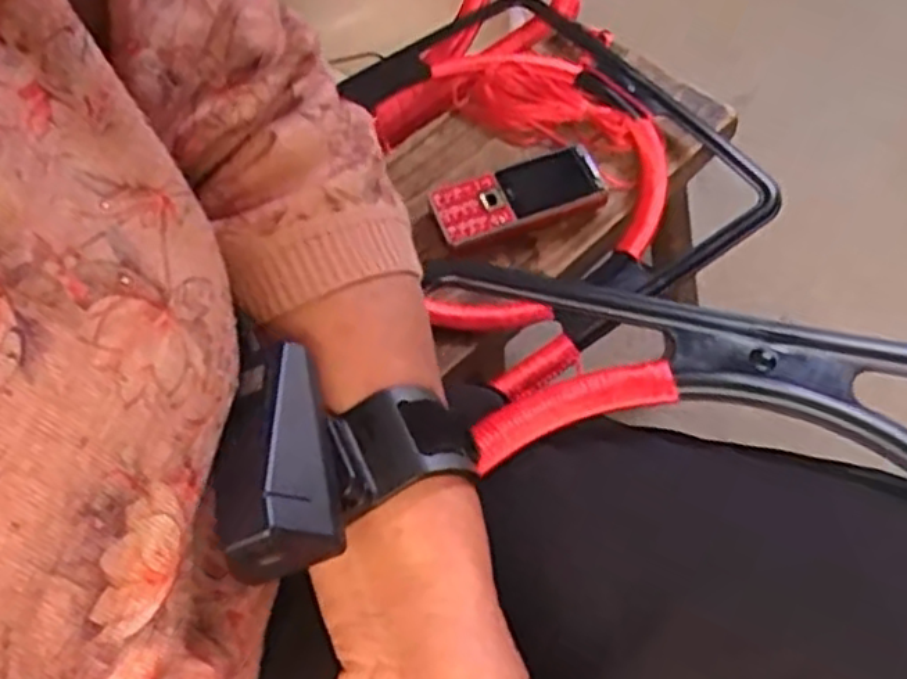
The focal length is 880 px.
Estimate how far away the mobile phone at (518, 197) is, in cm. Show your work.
Edge pixels: (436, 221), (599, 170)
True size across the view ≈ 13.3 cm
Apparent size = √((599 - 436)² + (221 - 170)²) = 171 px
Depth = focal length · true size / apparent size = 880 · 13.3 / 171 = 68.4 cm
